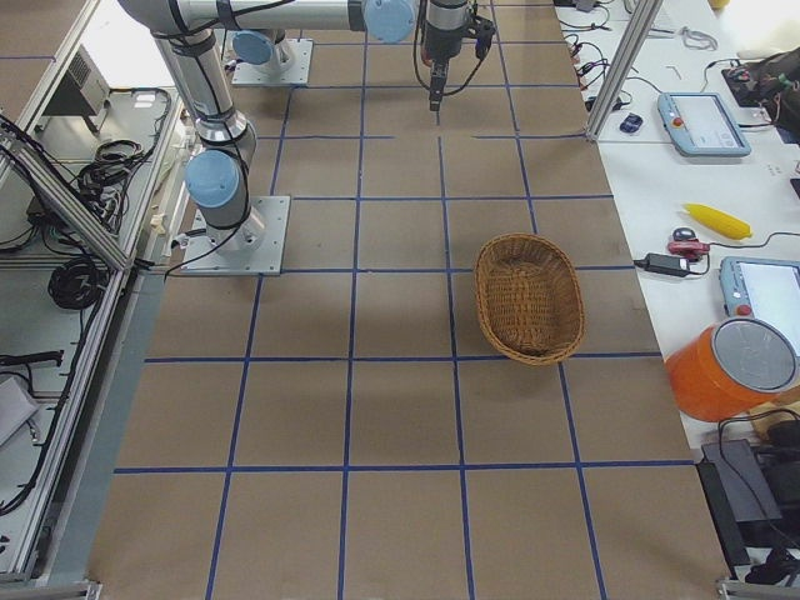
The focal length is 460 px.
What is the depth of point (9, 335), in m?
1.811
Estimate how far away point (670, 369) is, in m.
1.052
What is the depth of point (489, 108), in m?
1.486
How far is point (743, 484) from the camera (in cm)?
91.4
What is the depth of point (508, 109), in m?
1.488
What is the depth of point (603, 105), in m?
1.299
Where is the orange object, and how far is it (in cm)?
(733, 368), 91.2 cm
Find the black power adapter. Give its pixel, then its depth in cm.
(654, 260), 126.2 cm
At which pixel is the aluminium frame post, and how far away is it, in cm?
(640, 29), 110.0 cm
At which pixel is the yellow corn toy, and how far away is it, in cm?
(713, 220), 130.8 cm
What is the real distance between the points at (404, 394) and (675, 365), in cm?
62.1
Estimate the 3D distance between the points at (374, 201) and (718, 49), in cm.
154.3
